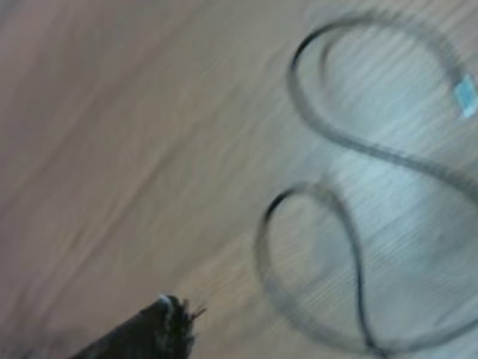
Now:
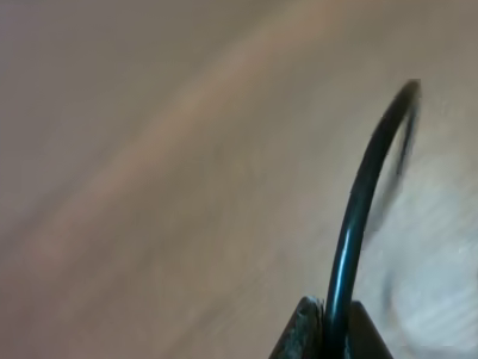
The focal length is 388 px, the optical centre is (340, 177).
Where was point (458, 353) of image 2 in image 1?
[414, 164]
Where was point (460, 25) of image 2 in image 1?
out of view
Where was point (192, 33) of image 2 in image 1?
out of view
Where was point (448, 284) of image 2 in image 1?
[405, 101]
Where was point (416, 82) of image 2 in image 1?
out of view
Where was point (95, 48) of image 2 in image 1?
out of view
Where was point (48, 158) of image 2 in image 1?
out of view
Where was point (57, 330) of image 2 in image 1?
[18, 193]
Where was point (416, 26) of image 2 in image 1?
out of view
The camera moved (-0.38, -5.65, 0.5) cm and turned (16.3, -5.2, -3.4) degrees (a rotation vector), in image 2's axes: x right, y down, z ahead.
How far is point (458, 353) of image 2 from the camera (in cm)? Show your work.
Same point in image 1: (414, 164)
Lens distortion: small
Without the rotation = (414, 164) rotated by (-16.3, 5.2, 3.4) degrees = (452, 283)
Parallax in y = 283 - 353 = -70 px
Pixels from centre = 283 - 177 = 106 px
Depth = (focal length * move down - pixels from centre * move ahead) / parallax = (388 * (-5.65) - 106 * 0.5) / (-70) = (-2192.2 - 53) / (-70) = -2245.2 / (-70) = 32.1 cm
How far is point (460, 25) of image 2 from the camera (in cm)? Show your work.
Same point in image 1: out of view, so can't triangulate
Depth: about 37.2 cm
